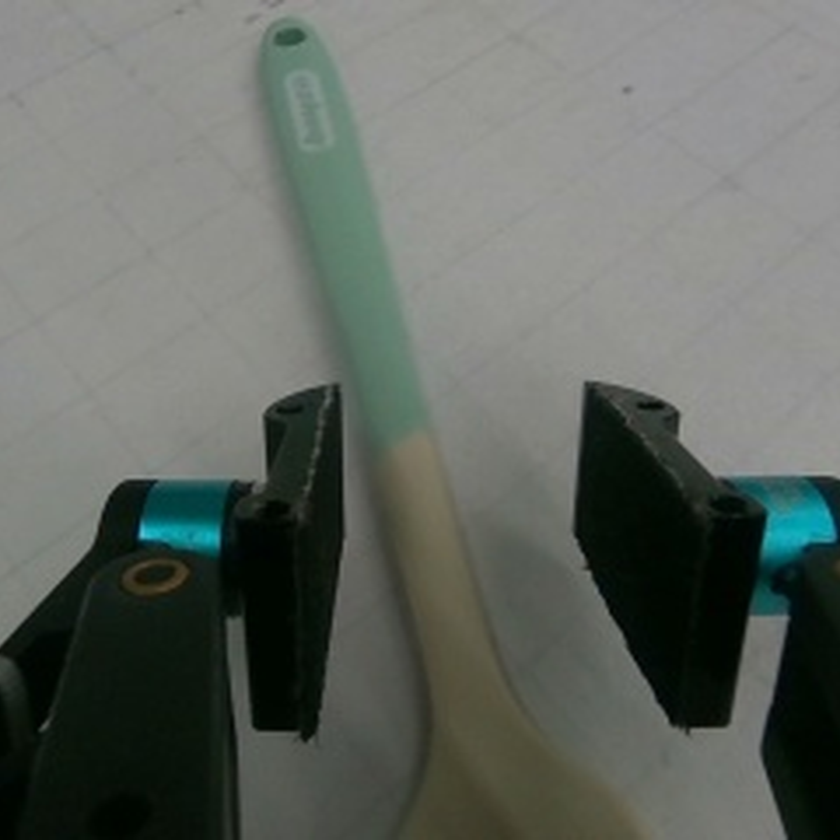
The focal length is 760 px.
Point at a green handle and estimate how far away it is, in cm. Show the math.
Position in the image: (316, 131)
Opposite edges: (308, 243), (375, 222)
Apparent size = √((375 - 308)² + (243 - 222)²) = 70 px
Real size ≈ 1.3 cm
Distance from the camera = focal length · real size / apparent size = 760 · 1.3 / 70 = 14.1 cm
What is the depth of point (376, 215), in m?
0.15
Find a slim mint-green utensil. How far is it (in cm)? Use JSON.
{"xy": [505, 789], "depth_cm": 9.8}
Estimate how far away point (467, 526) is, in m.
0.12
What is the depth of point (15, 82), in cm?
16.7
